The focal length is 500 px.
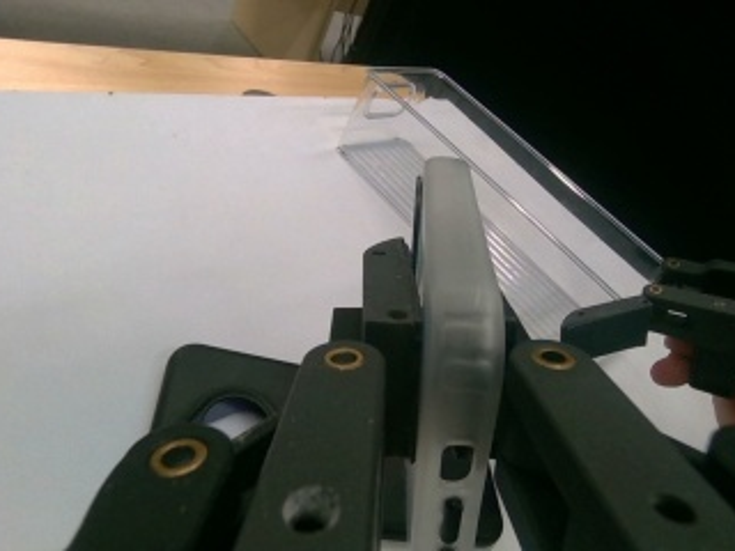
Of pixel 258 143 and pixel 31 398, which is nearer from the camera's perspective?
pixel 31 398

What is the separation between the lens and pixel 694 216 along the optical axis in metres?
0.768

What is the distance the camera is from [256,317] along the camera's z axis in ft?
0.885

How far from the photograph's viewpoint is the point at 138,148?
325 millimetres

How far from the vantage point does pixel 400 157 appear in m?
0.411

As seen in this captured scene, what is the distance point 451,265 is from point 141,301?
0.204 meters

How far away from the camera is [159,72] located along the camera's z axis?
433 mm

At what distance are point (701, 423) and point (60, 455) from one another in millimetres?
414

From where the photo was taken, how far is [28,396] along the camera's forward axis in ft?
0.641

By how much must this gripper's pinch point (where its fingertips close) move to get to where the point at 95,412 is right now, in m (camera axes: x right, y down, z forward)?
(-0.121, 0.049, 0.088)

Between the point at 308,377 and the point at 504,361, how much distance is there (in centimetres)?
3.1

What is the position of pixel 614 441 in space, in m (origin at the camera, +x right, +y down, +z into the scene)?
(0.029, 0.020, 0.059)

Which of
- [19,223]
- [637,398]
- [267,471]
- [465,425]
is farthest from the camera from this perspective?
[637,398]

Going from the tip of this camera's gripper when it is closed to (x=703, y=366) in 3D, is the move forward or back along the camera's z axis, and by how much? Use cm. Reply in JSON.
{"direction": "forward", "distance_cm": 8.8}

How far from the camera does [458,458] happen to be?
8.5cm

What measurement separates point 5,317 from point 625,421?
241 millimetres

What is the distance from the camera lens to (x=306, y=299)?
29.4 cm

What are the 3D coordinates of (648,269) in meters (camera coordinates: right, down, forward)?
(0.209, -0.004, 0.370)

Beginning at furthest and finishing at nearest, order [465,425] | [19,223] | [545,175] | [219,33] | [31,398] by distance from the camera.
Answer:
[219,33] → [545,175] → [19,223] → [31,398] → [465,425]

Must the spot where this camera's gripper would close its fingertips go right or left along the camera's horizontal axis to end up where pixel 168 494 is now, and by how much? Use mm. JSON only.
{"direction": "left", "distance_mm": 31}

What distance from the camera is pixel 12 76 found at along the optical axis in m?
0.360

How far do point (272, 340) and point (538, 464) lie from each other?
7.99 inches

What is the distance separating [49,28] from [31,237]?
1.761 m

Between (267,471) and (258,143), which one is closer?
(267,471)

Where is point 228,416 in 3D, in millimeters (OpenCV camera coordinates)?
(-61, 62, 217)

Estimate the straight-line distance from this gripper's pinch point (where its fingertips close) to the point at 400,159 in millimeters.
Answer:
317

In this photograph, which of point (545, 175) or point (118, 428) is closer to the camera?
point (118, 428)
